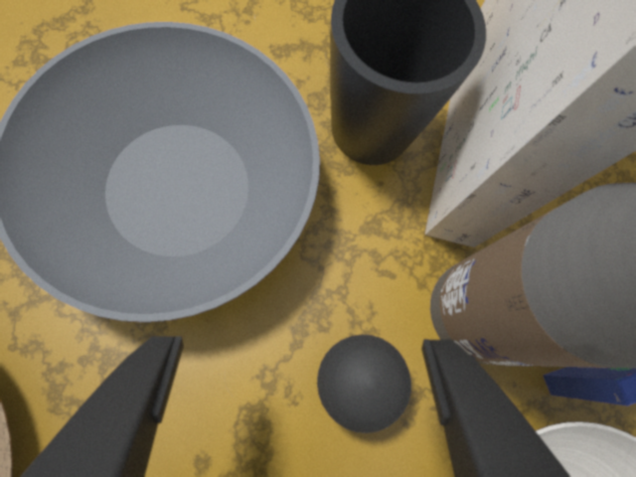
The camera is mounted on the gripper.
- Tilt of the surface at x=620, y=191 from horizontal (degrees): 68
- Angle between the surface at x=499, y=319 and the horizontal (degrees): 90
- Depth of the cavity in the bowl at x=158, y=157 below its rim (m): 0.034
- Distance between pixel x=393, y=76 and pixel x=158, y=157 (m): 0.125
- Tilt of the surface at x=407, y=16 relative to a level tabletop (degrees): 85
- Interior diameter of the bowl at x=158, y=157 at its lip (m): 0.129
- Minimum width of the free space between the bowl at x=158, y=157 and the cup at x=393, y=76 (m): 0.013
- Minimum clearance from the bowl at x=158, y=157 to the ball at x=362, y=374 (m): 0.043
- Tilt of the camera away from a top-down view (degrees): 15
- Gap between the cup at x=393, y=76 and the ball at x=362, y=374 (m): 0.086
